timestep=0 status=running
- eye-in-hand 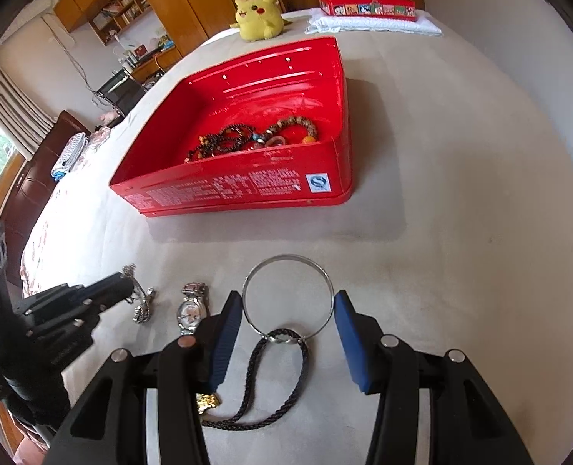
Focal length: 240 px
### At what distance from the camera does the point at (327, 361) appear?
13.5 centimetres.

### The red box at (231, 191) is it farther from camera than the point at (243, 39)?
No.

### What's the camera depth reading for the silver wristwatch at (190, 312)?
17.3 centimetres.

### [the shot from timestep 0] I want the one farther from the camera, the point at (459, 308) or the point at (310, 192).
The point at (310, 192).

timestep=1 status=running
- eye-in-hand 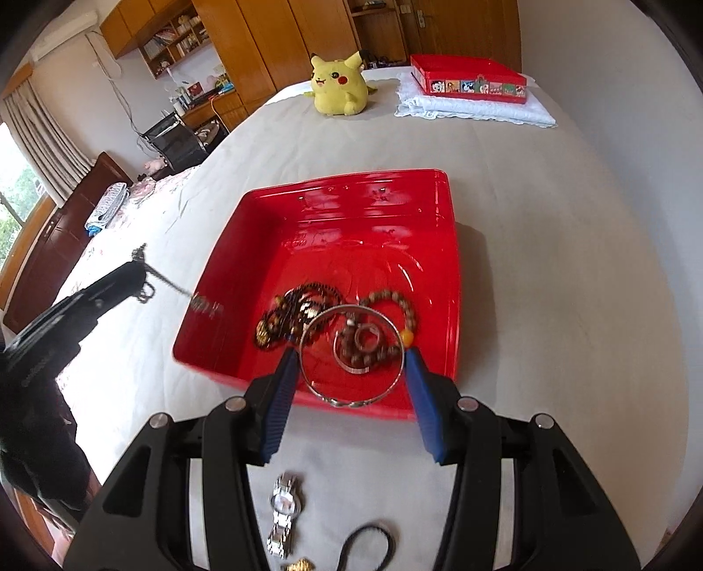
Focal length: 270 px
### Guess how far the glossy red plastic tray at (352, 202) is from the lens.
30.8 centimetres.

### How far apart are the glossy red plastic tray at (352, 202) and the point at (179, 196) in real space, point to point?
49.9 centimetres.

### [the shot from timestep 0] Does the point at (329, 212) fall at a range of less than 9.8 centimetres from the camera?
No.

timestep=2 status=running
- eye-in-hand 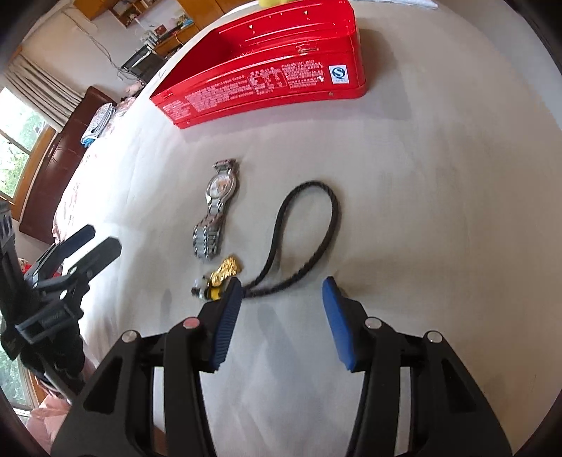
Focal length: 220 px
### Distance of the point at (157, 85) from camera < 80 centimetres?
Yes.

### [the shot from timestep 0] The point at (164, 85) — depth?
53.1 centimetres.

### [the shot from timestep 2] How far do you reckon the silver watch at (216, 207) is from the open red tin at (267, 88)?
12.5 centimetres.

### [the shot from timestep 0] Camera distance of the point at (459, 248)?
14.1 centimetres.

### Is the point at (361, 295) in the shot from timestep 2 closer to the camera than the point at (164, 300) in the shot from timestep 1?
Yes.

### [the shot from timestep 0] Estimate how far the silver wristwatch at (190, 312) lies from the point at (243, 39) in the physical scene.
78.6 centimetres.

